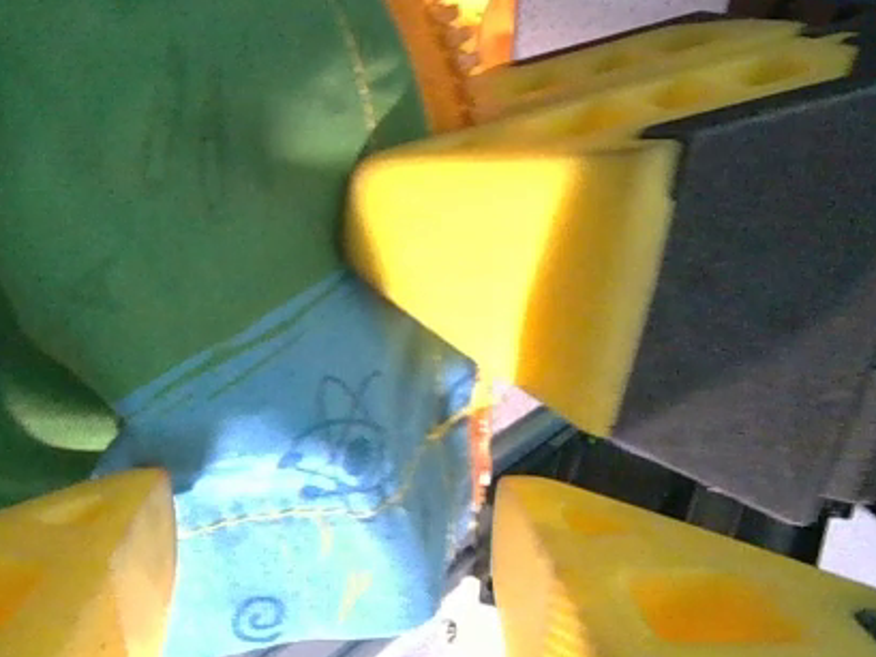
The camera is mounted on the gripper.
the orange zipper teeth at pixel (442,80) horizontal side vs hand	right
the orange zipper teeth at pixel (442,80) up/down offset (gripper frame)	3.9 cm up
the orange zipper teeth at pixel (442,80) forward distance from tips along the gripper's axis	3.8 cm
